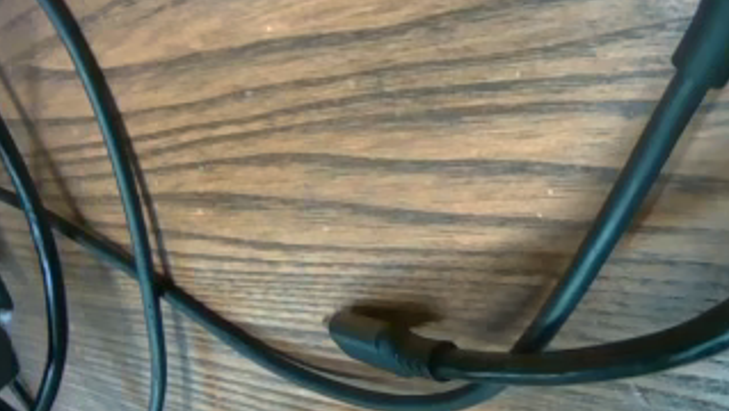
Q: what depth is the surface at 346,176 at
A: 141 mm from the camera.
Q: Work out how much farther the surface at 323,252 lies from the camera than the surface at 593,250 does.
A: by 48 mm
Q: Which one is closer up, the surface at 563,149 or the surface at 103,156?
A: The nearer one is the surface at 563,149.
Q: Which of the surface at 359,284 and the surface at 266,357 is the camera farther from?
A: Farther: the surface at 266,357
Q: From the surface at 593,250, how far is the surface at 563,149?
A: Approximately 16 mm.
